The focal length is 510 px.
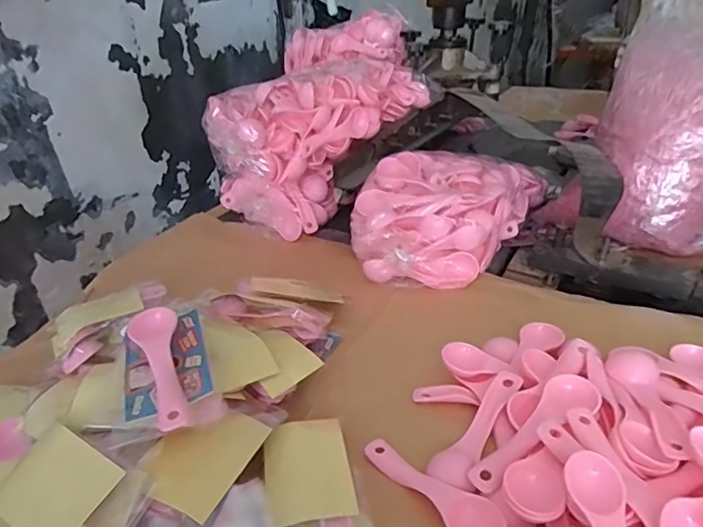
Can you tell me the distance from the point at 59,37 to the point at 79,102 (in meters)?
0.113

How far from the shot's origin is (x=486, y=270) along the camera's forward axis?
0.594 meters

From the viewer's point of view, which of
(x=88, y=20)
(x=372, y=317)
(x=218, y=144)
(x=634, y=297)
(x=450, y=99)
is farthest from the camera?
(x=88, y=20)

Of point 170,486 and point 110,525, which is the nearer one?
point 110,525

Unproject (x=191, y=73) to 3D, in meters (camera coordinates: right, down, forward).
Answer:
(-0.379, -0.442, 1.225)

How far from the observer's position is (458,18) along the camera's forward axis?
82.3 cm

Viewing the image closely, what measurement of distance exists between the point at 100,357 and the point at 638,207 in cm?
56.4

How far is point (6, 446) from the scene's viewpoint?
377mm

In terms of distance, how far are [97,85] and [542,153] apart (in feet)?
2.822

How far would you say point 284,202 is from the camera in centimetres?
66.2

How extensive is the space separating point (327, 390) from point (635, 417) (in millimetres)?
227

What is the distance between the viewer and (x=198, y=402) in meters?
0.335

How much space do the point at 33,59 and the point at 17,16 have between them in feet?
0.222

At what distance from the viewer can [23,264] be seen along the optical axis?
0.960 m

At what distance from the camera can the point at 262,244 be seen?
65.7cm

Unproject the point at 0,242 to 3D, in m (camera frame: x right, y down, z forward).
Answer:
(-0.649, -0.037, 0.918)

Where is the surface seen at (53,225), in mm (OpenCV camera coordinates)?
(-596, -73, 1001)

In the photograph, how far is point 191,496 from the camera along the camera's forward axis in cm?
30.4

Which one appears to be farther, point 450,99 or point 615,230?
point 450,99

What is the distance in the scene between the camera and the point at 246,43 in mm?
1356

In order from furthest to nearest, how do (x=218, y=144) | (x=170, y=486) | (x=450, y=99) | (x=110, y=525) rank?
(x=450, y=99) > (x=218, y=144) > (x=170, y=486) > (x=110, y=525)

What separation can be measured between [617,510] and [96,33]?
112.6 centimetres

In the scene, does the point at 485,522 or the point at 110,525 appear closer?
the point at 110,525
